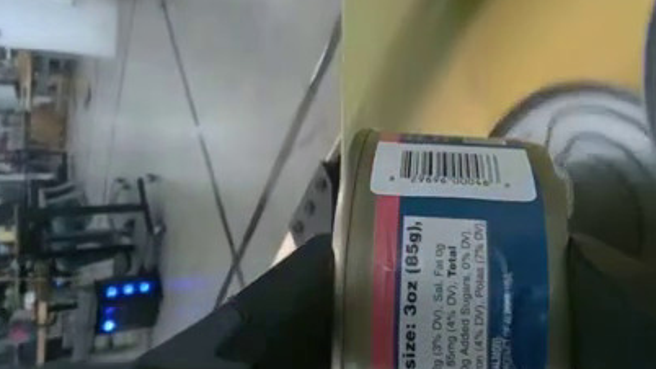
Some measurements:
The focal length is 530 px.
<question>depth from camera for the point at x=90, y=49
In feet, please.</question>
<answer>Around 17.1 ft.</answer>
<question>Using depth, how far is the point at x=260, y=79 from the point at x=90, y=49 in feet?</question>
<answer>Around 10.4 ft.</answer>
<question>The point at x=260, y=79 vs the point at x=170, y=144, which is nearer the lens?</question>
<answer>The point at x=260, y=79.</answer>
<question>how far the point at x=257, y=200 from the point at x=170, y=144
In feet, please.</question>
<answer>Around 5.6 ft.</answer>
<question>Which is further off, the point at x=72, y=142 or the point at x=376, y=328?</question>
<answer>The point at x=72, y=142.</answer>
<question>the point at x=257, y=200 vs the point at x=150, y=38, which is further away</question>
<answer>The point at x=150, y=38.</answer>
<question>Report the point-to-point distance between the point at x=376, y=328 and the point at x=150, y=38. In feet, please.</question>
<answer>Around 16.5 ft.</answer>
